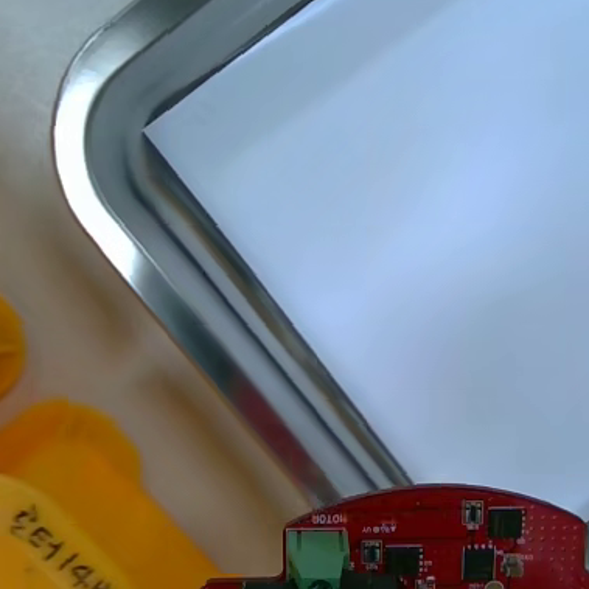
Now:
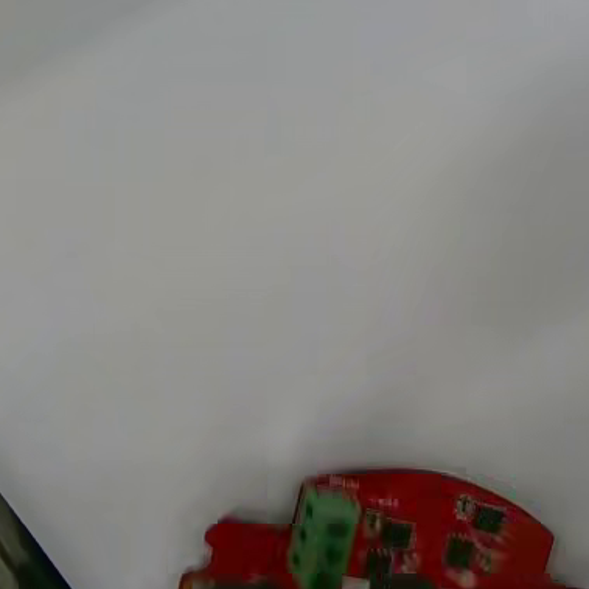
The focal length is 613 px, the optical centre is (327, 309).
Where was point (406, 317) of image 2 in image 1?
[527, 219]
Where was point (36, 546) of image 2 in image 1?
[323, 370]
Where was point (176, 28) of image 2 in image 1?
[392, 64]
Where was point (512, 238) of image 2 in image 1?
[587, 167]
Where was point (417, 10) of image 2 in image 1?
[527, 39]
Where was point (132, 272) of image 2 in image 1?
[373, 206]
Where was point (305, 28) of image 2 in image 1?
[464, 57]
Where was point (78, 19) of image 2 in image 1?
[339, 64]
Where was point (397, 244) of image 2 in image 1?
[520, 177]
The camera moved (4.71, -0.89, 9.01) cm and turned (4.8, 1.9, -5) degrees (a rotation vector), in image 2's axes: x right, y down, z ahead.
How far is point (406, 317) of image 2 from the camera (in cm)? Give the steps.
In image 1: (527, 219)
Lens distortion: small
Without the rotation = (527, 219) rotated by (-4.8, -1.9, 5) degrees = (508, 288)
Shift in x = 508 - 406 = 102 px
Pixels from centre = 508 - 327 = 181 px
Depth = (focal length * move right - pixels from centre * move ahead) / shift = (613 * 4.71 - 181 * 9.01) / 102 = (2887.23 - 1630.81) / 102 = 1256.42 / 102 = 12.3 cm
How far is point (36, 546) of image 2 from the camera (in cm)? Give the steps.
In image 1: (323, 370)
Lens distortion: small
Without the rotation = (323, 370) rotated by (-4.8, -1.9, 5) degrees = (295, 421)
Shift in x = 295 - 36 = 259 px
Pixels from centre = 295 - 327 = -32 px
Depth = (focal length * move right - pixels from centre * move ahead) / shift = (613 * 4.71 - (-32) * 9.01) / 259 = (2887.23 - (-288.32)) / 259 = 3175.55 / 259 = 12.3 cm
